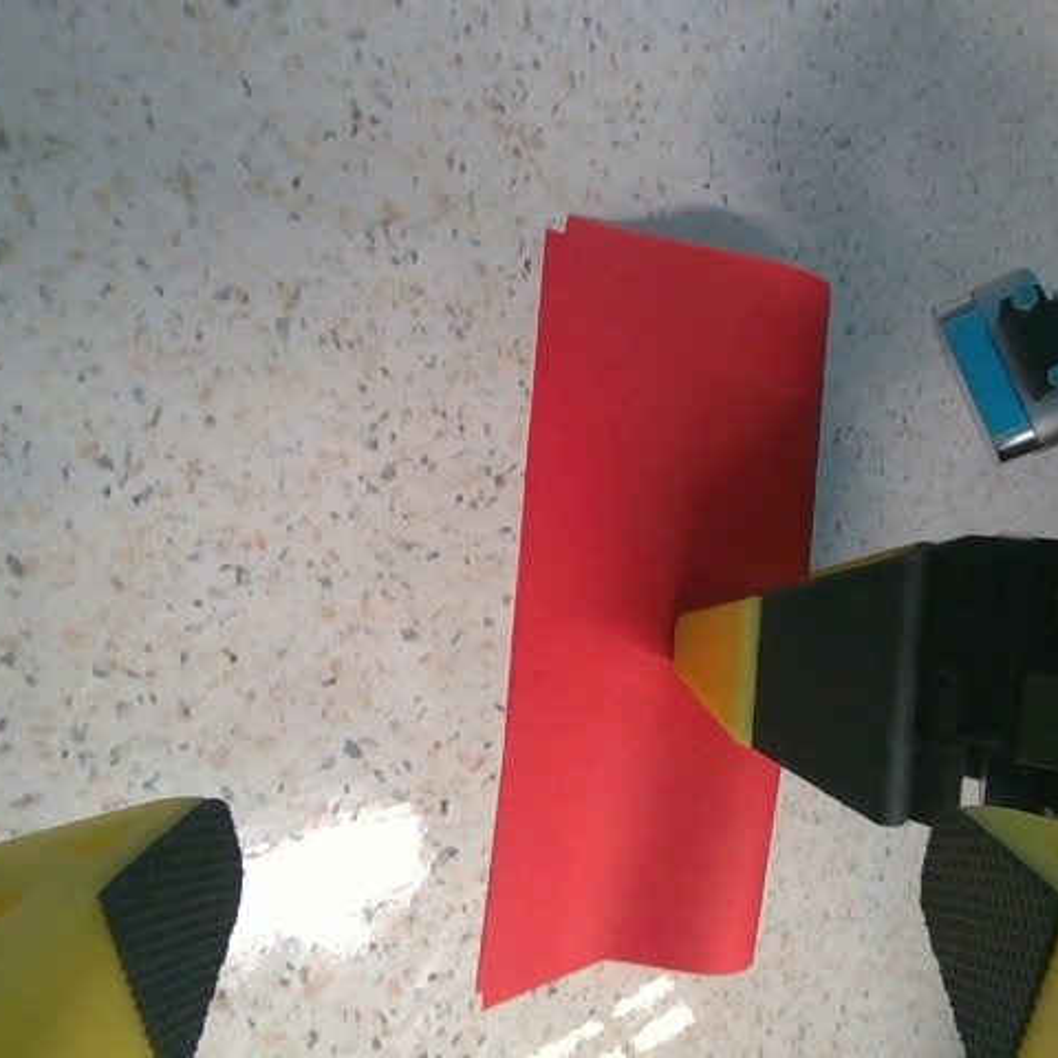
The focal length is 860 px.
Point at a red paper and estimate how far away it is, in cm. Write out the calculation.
Location: (679, 362)
Endpoints: (626, 959), (691, 248)
Size in pixels = sqrt((691 - 626)^2 + (959 - 248)^2) = 714 px
True size: about 19.9 cm
Depth = focal length * true size / size in pixels = 860 * 19.9 / 714 = 24.0 cm
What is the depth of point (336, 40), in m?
0.163
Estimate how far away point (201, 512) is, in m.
0.154
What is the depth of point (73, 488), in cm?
14.0
